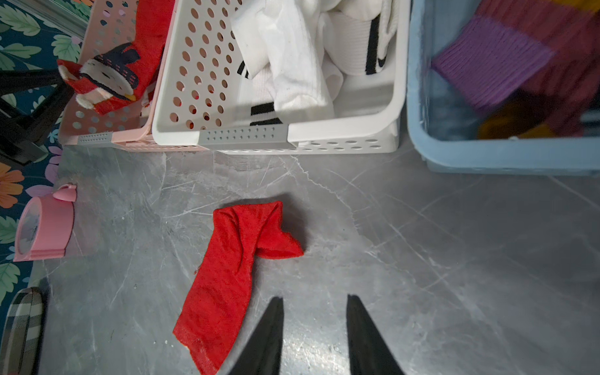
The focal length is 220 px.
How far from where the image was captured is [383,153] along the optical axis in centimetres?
18.7

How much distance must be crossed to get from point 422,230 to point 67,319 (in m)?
0.55

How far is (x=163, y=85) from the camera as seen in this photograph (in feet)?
0.67

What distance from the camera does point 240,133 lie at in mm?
151

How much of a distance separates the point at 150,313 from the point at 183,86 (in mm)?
266

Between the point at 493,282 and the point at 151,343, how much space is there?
363mm

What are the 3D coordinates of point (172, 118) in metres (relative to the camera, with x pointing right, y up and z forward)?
(-0.122, 0.062, 0.214)

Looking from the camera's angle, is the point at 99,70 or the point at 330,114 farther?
the point at 99,70

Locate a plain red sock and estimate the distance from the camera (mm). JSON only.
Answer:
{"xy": [229, 273], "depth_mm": 238}

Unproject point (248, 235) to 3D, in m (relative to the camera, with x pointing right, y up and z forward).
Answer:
(-0.050, -0.044, 0.219)

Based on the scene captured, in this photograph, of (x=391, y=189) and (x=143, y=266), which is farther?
(x=143, y=266)

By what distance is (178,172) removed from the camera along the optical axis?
0.31 m

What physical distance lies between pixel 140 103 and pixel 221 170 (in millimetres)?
215

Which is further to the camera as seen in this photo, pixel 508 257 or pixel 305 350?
pixel 305 350

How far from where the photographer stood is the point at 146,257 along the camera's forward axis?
12.43 inches

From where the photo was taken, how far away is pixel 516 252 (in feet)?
0.45

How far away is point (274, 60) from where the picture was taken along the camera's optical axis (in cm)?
18.2

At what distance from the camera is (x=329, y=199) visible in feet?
0.67
